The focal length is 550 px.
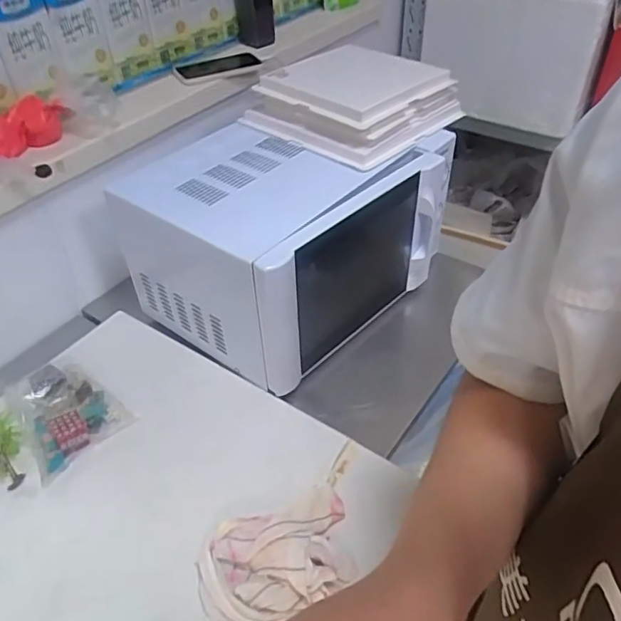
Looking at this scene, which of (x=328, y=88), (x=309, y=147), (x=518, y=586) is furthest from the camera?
(x=328, y=88)

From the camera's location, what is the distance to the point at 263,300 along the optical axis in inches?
28.41

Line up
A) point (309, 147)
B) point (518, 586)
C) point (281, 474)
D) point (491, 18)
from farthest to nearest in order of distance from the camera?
point (491, 18)
point (309, 147)
point (281, 474)
point (518, 586)

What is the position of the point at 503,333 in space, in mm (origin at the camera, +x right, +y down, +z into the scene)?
(119, 14, 338)

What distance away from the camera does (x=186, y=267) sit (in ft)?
3.38

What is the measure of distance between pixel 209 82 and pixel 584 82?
879 mm

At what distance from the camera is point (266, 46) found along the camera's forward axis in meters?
1.17

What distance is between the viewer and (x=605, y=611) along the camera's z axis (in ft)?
0.80

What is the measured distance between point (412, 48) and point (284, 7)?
0.45 metres

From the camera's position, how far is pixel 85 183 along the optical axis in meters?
0.87

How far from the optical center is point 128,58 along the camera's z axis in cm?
101.3

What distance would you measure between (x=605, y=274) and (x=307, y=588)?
1.533 ft

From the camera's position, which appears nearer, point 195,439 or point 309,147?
point 195,439

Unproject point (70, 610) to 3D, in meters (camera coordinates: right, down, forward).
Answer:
(-0.268, 0.336, 0.615)

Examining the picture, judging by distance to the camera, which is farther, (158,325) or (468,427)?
(158,325)

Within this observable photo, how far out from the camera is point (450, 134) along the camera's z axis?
0.90 m

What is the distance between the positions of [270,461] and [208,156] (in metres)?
0.47

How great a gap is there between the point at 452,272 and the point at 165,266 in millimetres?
538

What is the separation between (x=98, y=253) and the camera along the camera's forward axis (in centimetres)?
94.9

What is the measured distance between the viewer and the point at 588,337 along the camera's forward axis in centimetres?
27.6

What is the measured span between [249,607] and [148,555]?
151mm

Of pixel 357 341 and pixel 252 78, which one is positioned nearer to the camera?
pixel 357 341

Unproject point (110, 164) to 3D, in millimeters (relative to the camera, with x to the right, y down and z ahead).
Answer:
(-332, -241, 912)
